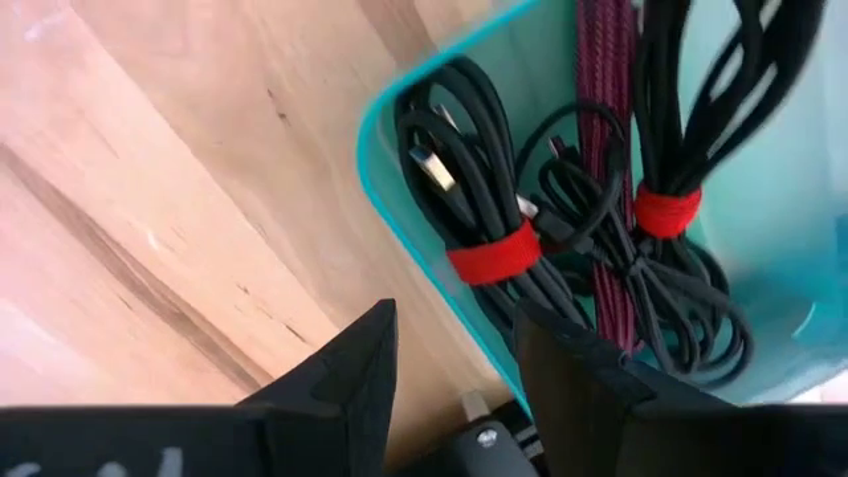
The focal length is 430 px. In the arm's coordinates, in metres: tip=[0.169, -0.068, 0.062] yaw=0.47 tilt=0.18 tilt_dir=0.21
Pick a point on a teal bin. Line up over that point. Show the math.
Teal bin: at (773, 225)
Spot straight below the gripper: (417, 219)
Error right in the image ≈ 0.187 m
Error up in the image ≈ -0.020 m
Image right, in the arm's axes = (cos(yaw), sin(yaw)) = (cos(0.47), sin(0.47)) = (0.892, 0.453)
Image up, in the arm's axes = (-sin(yaw), cos(yaw)) = (-0.453, 0.892)
Move = error right × image right + error up × image up = 0.187 × (0.892, 0.453) + (-0.020) × (-0.453, 0.892) = (0.176, 0.067) m
New position = tip + move = (0.169, -0.068) + (0.176, 0.067) = (0.345, -0.001) m
Length of the move = √(0.176² + 0.067²) = 0.188 m
Lined up before the move (within 0.02 m)? 0.188 ≥ 0.02, so no
